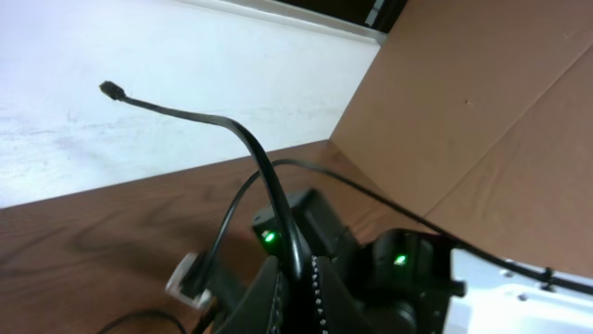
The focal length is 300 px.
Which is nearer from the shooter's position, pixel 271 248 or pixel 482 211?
pixel 271 248

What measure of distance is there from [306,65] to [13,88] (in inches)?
20.98

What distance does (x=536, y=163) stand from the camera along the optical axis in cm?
71.5

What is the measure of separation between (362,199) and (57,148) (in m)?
0.72

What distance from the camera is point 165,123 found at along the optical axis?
21.83 inches

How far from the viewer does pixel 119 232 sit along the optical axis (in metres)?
0.51

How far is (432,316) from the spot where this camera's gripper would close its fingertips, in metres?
0.17

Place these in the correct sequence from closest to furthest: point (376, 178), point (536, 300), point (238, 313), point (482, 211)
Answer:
point (238, 313) → point (536, 300) → point (482, 211) → point (376, 178)

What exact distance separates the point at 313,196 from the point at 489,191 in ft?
2.36

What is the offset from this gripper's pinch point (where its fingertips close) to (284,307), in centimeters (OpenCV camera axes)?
(-0.3, 0.5, -1.1)

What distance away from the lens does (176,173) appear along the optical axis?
663 mm

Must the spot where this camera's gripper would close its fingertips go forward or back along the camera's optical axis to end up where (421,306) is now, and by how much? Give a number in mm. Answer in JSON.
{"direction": "forward", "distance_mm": 118}

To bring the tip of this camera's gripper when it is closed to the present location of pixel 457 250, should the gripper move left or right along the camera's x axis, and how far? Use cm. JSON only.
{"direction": "right", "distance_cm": 13.2}

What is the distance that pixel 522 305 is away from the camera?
0.660ft

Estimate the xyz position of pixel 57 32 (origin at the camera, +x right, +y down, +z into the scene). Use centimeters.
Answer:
(-28.6, -15.9, 35.3)

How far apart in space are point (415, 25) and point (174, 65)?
666mm

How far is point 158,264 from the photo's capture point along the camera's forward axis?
496 mm

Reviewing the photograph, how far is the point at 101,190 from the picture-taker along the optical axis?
21.68 inches

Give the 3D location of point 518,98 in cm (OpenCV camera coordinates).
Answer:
(52.5, -16.3, 71.1)

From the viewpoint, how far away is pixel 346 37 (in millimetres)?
755

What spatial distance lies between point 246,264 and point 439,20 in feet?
2.53

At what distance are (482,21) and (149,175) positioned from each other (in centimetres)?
84.9

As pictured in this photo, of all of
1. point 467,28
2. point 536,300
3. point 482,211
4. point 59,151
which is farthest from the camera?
point 482,211

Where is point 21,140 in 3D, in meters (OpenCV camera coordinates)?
(-0.377, -0.036, 0.406)

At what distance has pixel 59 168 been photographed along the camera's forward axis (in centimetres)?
47.2

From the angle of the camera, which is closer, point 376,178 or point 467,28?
point 467,28

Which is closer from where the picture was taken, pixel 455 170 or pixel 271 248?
pixel 271 248
